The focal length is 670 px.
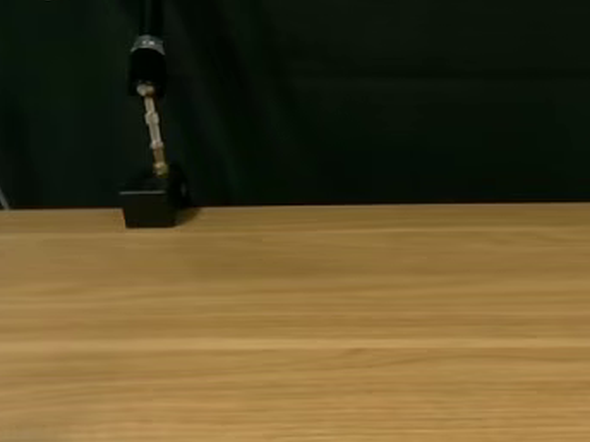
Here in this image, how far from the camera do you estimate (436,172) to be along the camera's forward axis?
725mm

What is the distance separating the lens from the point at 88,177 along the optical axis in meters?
0.791

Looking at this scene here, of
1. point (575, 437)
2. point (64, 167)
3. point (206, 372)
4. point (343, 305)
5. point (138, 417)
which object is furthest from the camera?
point (64, 167)

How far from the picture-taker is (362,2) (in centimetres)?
67.6

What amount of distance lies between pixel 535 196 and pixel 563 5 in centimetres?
19.4

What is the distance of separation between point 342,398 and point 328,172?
411 millimetres

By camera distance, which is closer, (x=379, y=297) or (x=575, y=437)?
(x=575, y=437)

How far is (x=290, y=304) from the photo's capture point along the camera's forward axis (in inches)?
18.51

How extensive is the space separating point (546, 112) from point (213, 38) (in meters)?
0.351

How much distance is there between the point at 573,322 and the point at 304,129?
0.396m

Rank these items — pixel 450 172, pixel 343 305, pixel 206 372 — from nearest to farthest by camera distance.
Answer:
pixel 206 372
pixel 343 305
pixel 450 172

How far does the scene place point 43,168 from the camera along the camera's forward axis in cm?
79.7

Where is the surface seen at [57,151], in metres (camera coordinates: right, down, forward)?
(-0.263, -0.076, 0.785)

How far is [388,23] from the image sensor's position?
678 millimetres

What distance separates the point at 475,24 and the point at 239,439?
488 mm

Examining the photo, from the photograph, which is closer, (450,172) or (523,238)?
(523,238)

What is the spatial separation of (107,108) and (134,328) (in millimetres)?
364

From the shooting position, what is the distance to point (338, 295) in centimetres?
47.5

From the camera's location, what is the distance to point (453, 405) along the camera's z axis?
35.3 centimetres

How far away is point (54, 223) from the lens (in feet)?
2.108

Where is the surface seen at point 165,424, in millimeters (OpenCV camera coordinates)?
(-70, 111, 362)

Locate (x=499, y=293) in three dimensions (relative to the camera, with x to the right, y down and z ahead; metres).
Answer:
(0.145, 0.051, 0.459)

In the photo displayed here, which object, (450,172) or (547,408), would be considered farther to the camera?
(450,172)
